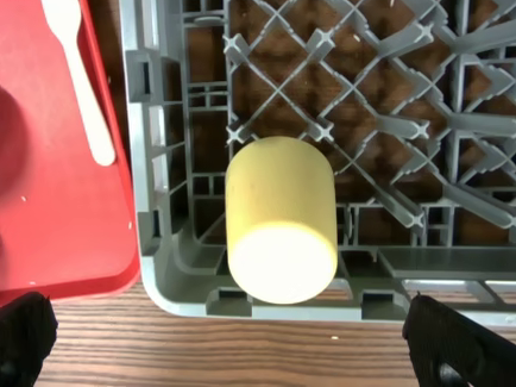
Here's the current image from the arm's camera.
<question>What is the distance between the camera and the yellow cup (cm)?</question>
<answer>20.5 cm</answer>
<question>How about the yellow cup, does it exceed 2 cm across?</question>
<answer>yes</answer>
<question>what is distance between the spoon near [60, 0] and the yellow cup near [279, 178]
[cm]</question>
<answer>23.7 cm</answer>
